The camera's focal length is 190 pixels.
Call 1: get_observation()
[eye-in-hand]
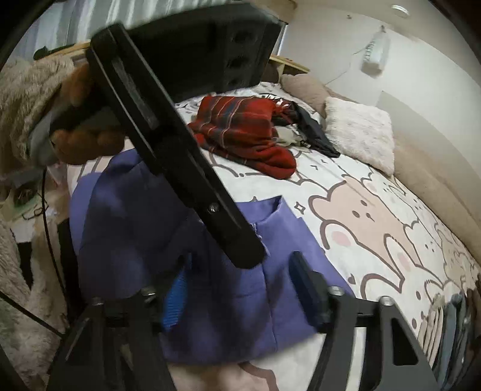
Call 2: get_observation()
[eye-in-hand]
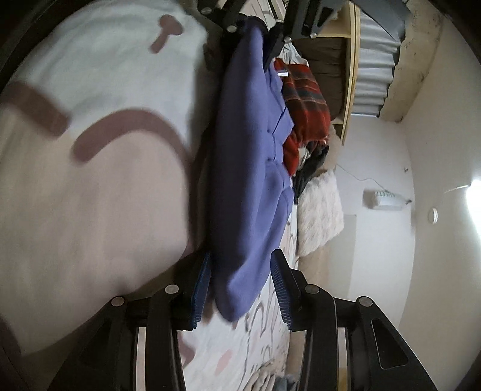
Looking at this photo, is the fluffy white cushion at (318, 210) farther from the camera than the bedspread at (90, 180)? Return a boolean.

true

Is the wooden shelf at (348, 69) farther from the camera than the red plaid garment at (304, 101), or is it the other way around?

the wooden shelf

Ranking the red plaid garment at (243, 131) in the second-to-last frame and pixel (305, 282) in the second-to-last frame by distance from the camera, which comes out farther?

the red plaid garment at (243, 131) in the second-to-last frame

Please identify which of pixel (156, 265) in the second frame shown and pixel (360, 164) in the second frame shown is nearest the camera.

pixel (156, 265) in the second frame shown

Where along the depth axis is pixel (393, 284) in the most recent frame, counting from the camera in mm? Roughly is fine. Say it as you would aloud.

nine hundred eighty-nine millimetres

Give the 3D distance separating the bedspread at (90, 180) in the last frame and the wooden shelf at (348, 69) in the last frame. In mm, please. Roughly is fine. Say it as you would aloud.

nine hundred fifty-one millimetres

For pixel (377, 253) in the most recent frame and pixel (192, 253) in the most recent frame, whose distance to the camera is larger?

pixel (377, 253) in the most recent frame

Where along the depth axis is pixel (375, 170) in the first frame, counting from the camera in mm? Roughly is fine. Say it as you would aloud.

five hundred thirty-five millimetres

